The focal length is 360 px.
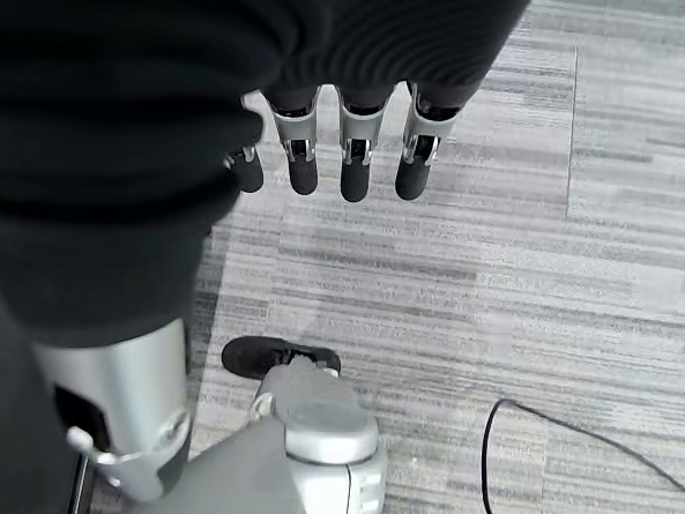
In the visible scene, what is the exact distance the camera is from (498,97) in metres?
0.653

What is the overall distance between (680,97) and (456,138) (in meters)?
0.385

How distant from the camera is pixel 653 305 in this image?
593 millimetres

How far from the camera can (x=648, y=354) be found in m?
0.580

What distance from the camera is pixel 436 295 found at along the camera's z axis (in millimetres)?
597

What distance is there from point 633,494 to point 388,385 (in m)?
0.393

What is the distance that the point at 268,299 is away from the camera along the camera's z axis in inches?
23.57

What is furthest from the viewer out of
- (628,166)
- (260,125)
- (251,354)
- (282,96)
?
(628,166)

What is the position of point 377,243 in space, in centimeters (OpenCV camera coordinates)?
(5.7, -2.3, 61.2)

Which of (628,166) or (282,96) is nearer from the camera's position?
(282,96)

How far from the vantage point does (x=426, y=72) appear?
85mm

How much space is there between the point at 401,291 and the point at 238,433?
1.366ft

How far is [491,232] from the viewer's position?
614 millimetres

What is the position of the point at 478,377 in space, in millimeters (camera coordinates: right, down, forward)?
(213, 189, 575)

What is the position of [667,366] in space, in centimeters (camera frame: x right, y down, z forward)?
(50.0, 17.0, 57.6)

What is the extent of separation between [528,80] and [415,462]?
0.657m

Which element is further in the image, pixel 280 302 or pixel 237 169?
pixel 280 302

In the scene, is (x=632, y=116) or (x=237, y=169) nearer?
(x=237, y=169)

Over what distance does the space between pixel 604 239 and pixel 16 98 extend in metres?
0.729

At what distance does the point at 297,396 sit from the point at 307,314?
31.2 centimetres

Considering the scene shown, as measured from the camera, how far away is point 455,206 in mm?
622

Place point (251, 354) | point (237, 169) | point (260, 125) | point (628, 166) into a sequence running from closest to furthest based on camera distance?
point (260, 125) → point (237, 169) → point (251, 354) → point (628, 166)

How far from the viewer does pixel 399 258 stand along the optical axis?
608mm
